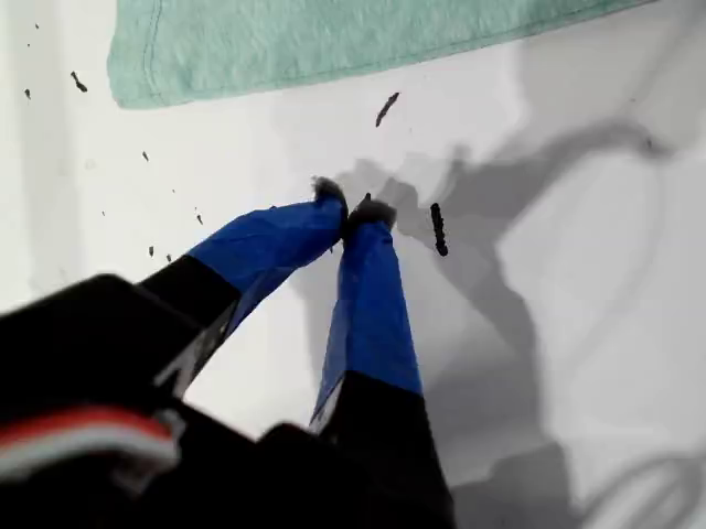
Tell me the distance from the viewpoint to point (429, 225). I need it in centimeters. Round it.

approx. 16 cm

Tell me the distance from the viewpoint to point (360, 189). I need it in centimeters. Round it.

approx. 17 cm

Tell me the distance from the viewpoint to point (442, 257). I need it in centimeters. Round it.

approx. 16 cm

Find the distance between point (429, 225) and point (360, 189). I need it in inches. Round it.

approx. 1 in

